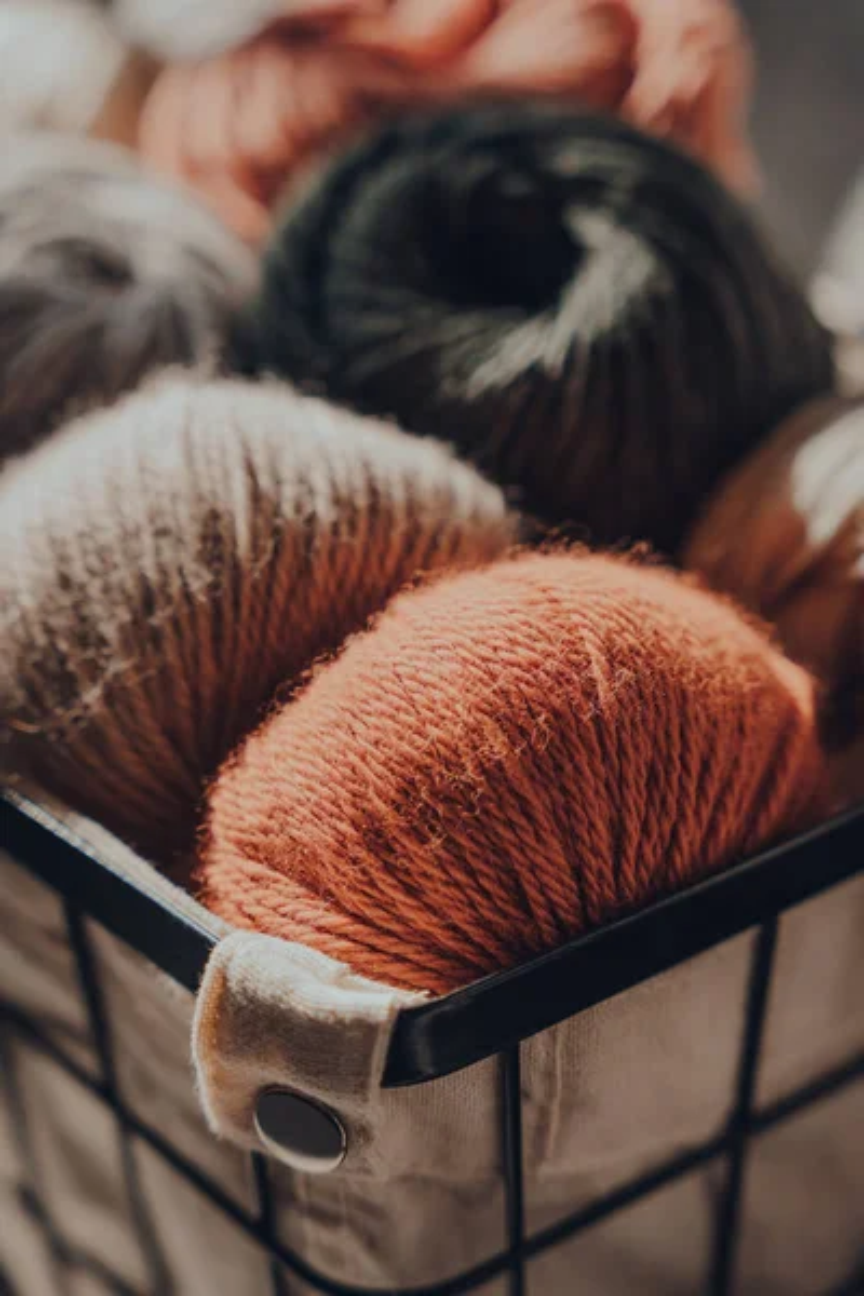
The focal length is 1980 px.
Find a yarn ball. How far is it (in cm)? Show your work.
Position in the image: (513, 770)
Edges: (201, 873), (802, 675)
Size in pixels = sqrt((802 - 201)^2 + (873 - 675)^2) = 633 px
Actual size ≈ 9.4 cm
Depth = focal length * actual size / size in pixels = 1980 * 9.4 / 633 = 29.4 cm
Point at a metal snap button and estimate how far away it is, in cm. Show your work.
Position in the image: (301, 1130)
Edges: (258, 1098), (340, 1163)
Size in pixels = sqrt((340 - 258)^2 + (1163 - 1098)^2) = 105 px
Actual size ≈ 1.4 cm
Depth = focal length * actual size / size in pixels = 1980 * 1.4 / 105 = 26.4 cm
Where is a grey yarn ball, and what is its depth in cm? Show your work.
Position in the image: (543, 312)
Edges: (284, 225), (824, 389)
Size in pixels = sqrt((824 - 284)^2 + (389 - 225)^2) = 564 px
Actual size ≈ 10.9 cm
Depth = focal length * actual size / size in pixels = 1980 * 10.9 / 564 = 38.3 cm
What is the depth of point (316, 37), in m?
0.474
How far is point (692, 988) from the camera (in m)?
0.303
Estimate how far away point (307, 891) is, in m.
0.291
